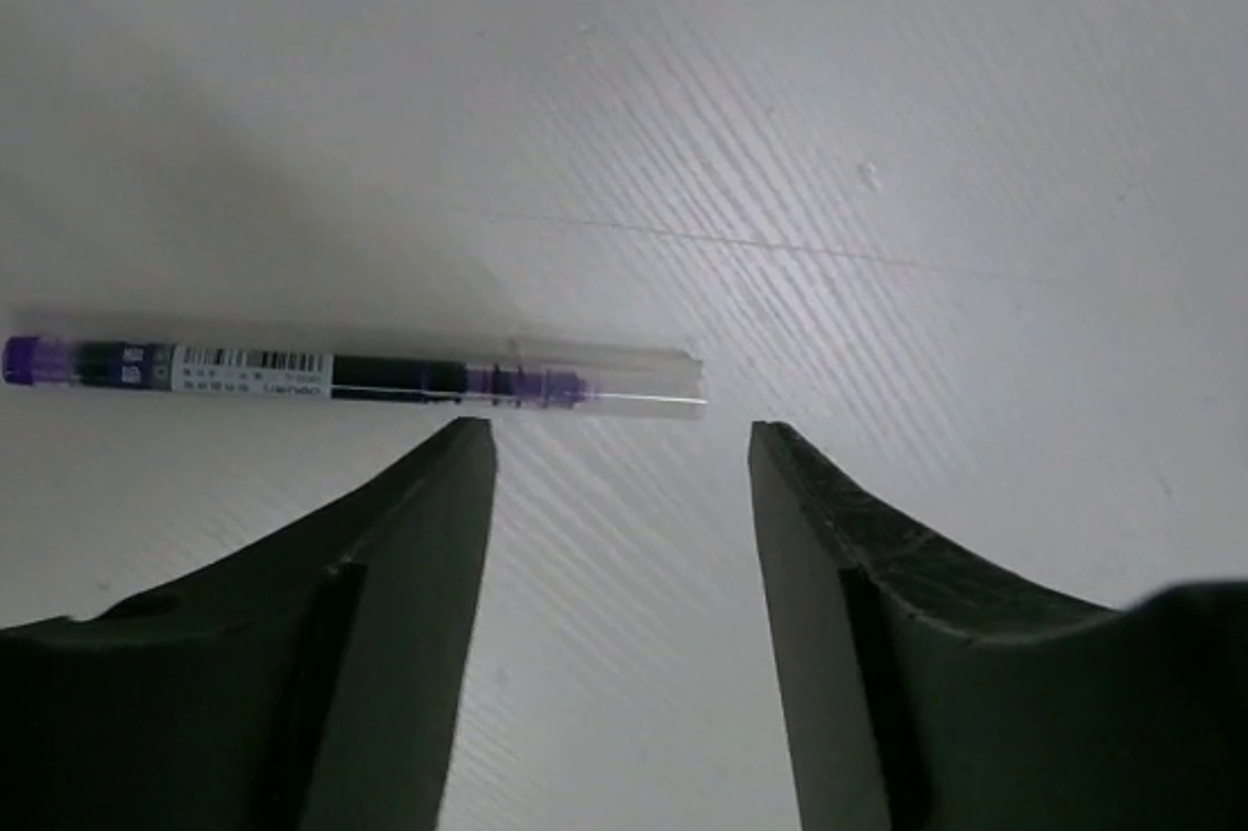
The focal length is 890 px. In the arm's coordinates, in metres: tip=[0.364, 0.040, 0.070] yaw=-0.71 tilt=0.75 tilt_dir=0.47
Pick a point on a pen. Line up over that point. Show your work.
Pen: pixel (644, 383)
Spot straight below the gripper: (547, 364)
Gap right in the picture ≈ 0.023 m
Gap up in the picture ≈ -0.007 m
Picture right, in the arm's axes = (cos(yaw), sin(yaw)) = (cos(-0.71), sin(-0.71)) = (0.758, -0.652)
Picture up, in the arm's axes = (-sin(yaw), cos(yaw)) = (0.652, 0.758)
Move = gap right × picture right + gap up × picture up = 0.023 × (0.758, -0.652) + (-0.007) × (0.652, 0.758) = (0.013, -0.020) m
Goal = tip + move = (0.364, 0.040) + (0.013, -0.020) = (0.377, 0.020) m
Length of the move = √(0.013² + (-0.020)²) = 0.024 m
Lined up before moving (within 0.02 m)? 0.024 ≥ 0.02, so no
